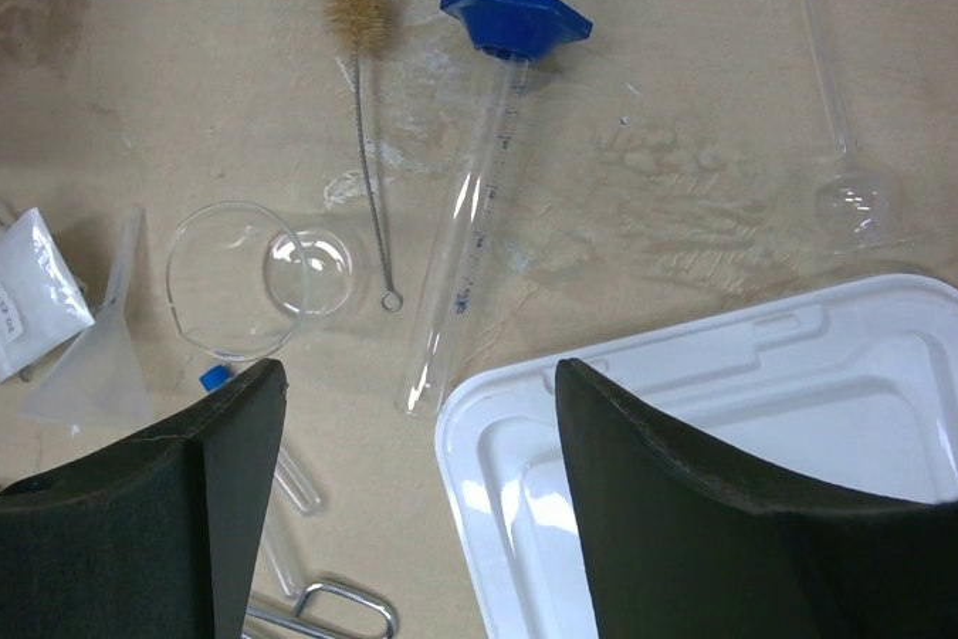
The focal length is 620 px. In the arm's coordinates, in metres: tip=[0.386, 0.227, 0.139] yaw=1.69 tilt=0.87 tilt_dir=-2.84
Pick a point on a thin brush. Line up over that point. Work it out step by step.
Thin brush: pixel (358, 17)
Going straight down, the gripper lands at: (481, 329)
Offset right in the picture ≈ -0.049 m
Offset up in the picture ≈ 0.131 m
Picture right, in the arm's axes = (cos(yaw), sin(yaw)) = (cos(1.69), sin(1.69)) = (-0.119, 0.993)
Picture up, in the arm's axes = (-sin(yaw), cos(yaw)) = (-0.993, -0.119)
Move = offset right × picture right + offset up × picture up = -0.049 × (-0.119, 0.993) + 0.131 × (-0.993, -0.119) = (-0.124, -0.064) m
Goal = tip + move = (0.386, 0.227) + (-0.124, -0.064) = (0.262, 0.163) m
Distance to move = √((-0.124)² + (-0.064)²) = 0.140 m
Lined up before the move (within 0.02 m)? 0.140 ≥ 0.02, so no
